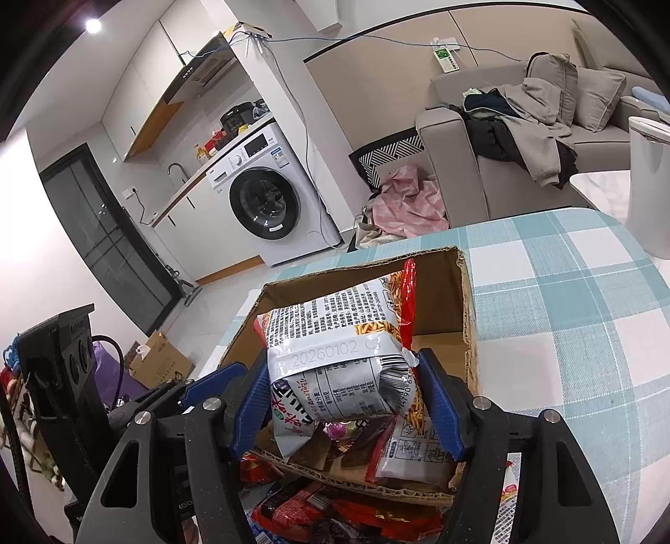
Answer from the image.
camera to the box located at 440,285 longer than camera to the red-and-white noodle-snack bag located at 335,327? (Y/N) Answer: Y.
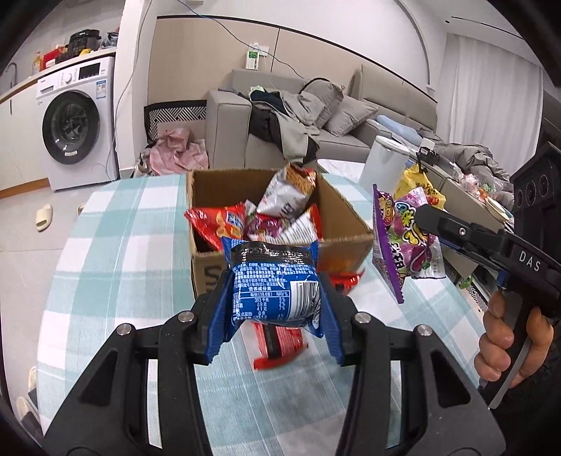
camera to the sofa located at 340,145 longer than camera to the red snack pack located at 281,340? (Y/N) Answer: Y.
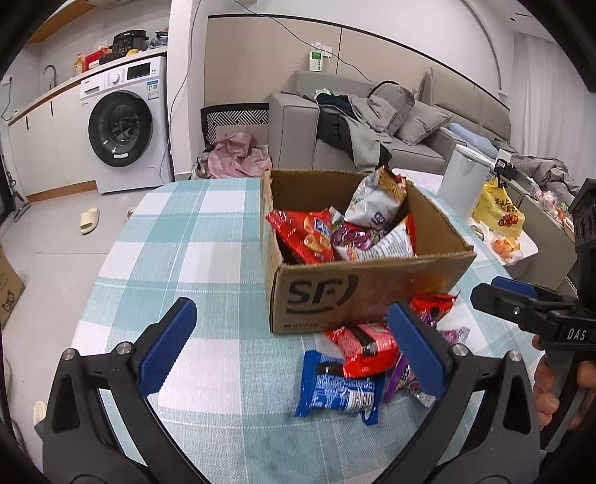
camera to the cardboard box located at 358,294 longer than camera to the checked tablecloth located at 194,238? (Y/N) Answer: N.
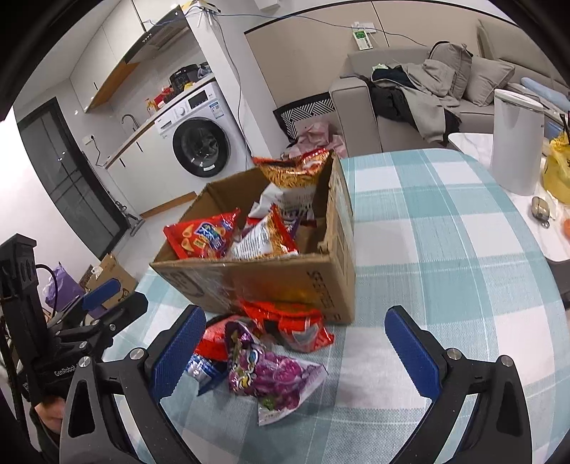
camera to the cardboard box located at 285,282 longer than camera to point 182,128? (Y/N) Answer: N.
